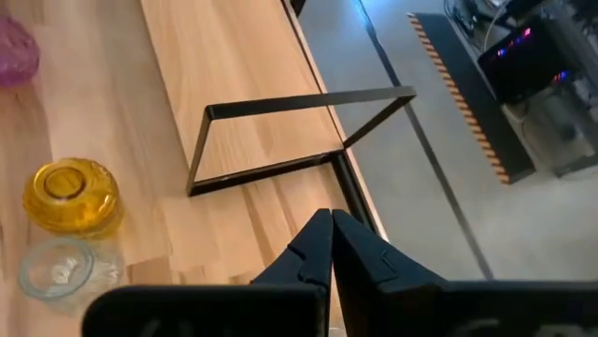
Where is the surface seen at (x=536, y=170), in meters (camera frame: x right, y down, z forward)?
(1.756, 0.019, 2.272)

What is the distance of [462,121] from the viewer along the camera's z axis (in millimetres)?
2115

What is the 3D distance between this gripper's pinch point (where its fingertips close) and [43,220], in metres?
0.223

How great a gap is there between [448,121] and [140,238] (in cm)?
211.8

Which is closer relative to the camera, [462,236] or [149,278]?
[149,278]

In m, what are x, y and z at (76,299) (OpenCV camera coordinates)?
(-0.158, 0.090, 0.207)

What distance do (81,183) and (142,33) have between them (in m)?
0.261

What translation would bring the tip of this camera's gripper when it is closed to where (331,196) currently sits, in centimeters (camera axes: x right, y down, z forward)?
(2.6, 2.0, 31.2)

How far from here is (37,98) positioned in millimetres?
317

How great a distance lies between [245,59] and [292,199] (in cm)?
19.3

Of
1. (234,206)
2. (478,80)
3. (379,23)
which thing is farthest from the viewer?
(478,80)

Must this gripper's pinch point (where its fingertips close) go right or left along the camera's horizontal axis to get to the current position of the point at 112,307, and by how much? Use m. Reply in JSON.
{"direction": "left", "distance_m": 0.033}

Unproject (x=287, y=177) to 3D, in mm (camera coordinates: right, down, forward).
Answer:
(-24, 12, 405)

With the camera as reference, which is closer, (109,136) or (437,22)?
(109,136)

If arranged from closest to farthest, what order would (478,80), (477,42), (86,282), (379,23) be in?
(86,282)
(379,23)
(478,80)
(477,42)

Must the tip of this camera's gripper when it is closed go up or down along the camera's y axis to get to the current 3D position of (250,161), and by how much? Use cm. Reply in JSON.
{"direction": "up", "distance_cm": 2.6}

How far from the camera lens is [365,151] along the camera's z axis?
64.69 inches

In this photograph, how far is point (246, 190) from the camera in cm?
37.4

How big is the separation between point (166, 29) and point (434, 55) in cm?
236.4

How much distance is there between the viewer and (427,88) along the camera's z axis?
2098 mm

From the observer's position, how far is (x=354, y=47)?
6.421ft

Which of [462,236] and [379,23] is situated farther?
[379,23]

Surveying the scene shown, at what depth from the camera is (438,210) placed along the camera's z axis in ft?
5.567

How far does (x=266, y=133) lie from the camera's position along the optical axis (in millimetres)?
364

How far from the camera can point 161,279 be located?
30.2cm

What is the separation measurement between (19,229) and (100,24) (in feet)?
0.847

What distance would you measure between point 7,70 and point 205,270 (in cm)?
27.0
